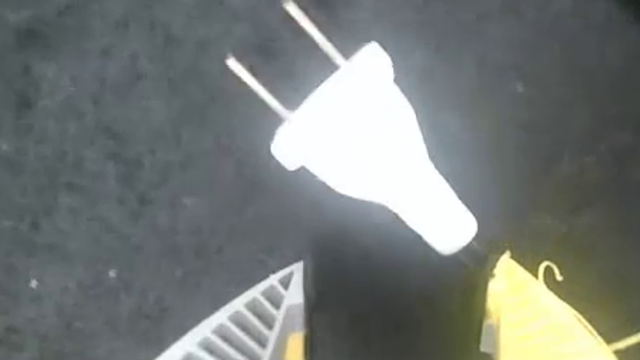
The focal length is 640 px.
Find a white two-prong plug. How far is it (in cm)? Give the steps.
Pixel: (364, 143)
Edges: (288, 170), (411, 104)
Span in the image = √((411 − 288)² + (170 − 104)²) = 140 px
Physical span ≈ 2.6 cm
Distance from the camera = focal length × physical span ÷ span in the image = 640 × 2.6 ÷ 140 = 11.9 cm
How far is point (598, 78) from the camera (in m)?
0.116
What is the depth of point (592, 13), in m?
0.112
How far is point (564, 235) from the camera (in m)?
0.127
